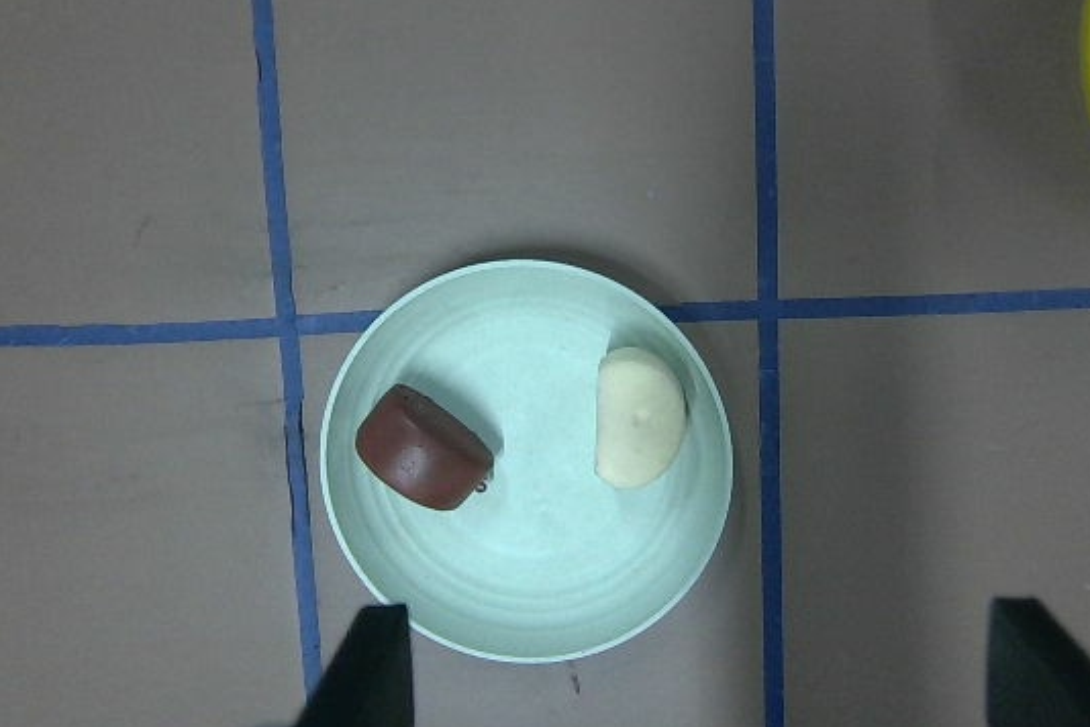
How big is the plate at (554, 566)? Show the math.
True size ~ 19.9 cm
Edge pixels: (341, 369), (712, 554)
Apparent size = sqrt((712 - 341)**2 + (554 - 369)**2) = 415 px
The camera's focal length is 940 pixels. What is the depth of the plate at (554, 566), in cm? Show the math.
Depth = focal length * true size / apparent size = 940 * 19.9 / 415 = 45.1 cm
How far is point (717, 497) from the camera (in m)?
0.456
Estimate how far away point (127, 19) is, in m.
0.459
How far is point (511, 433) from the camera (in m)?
0.475
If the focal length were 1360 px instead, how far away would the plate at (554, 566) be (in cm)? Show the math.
Depth = focal length * true size / apparent size = 1360 * 19.9 / 415 = 65.2 cm
